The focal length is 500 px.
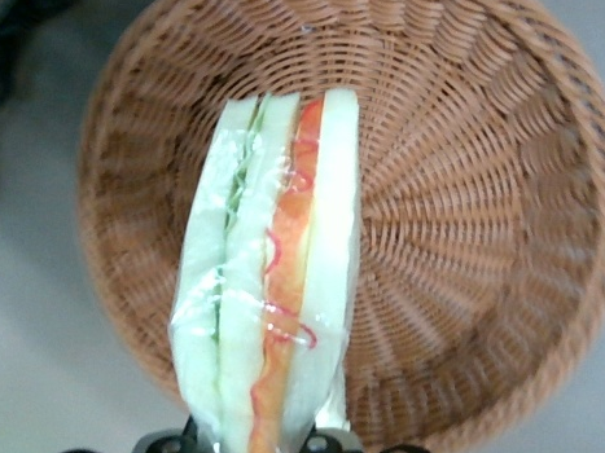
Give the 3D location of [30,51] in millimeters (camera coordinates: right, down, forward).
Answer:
(-176, -113, 333)

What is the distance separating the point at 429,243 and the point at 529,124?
8.4cm

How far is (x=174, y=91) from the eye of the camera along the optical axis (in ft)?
0.951

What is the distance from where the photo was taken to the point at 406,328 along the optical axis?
31.4cm

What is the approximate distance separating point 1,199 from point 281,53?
235 millimetres

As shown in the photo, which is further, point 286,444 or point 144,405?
point 144,405

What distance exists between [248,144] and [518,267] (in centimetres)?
19.7

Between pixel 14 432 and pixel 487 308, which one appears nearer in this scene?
pixel 487 308

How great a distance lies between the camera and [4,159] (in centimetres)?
35.9

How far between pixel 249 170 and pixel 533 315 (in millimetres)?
200

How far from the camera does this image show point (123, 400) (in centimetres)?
39.5

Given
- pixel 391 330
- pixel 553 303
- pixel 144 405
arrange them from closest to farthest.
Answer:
1. pixel 553 303
2. pixel 391 330
3. pixel 144 405

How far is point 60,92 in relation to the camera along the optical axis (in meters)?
0.337

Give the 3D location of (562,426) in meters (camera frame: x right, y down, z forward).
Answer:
(0.174, 0.134, 0.325)

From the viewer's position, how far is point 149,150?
0.303 m

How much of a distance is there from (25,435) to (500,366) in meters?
0.390

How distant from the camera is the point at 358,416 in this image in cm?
31.3

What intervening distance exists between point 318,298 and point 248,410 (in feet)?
0.109

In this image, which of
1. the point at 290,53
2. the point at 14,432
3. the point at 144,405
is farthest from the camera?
the point at 14,432

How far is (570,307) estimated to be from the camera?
25.1 cm

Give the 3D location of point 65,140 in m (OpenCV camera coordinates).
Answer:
(-0.160, -0.058, 0.345)

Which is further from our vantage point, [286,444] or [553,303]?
[553,303]

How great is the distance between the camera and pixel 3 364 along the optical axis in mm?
411
